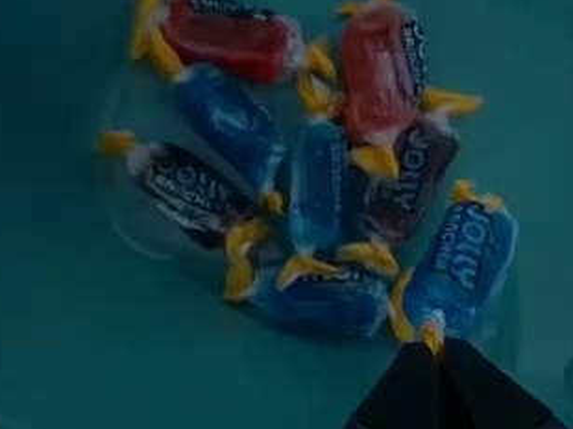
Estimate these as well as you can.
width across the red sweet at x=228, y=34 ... 0.017 m.
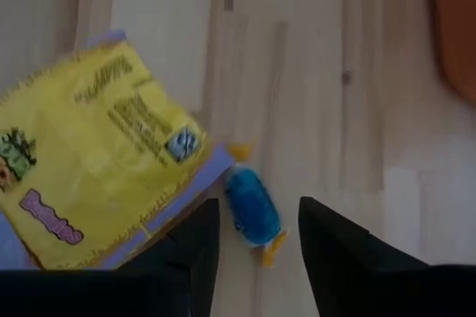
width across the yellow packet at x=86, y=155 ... 0.072 m.
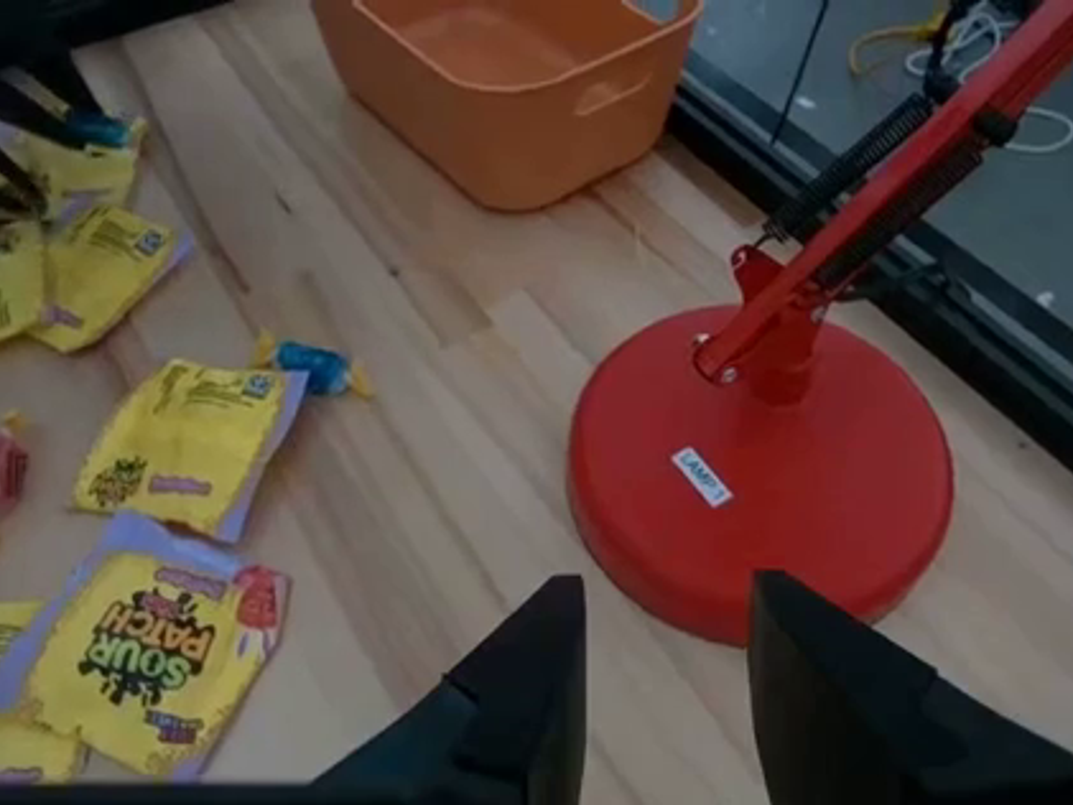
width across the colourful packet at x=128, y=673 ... 0.076 m.
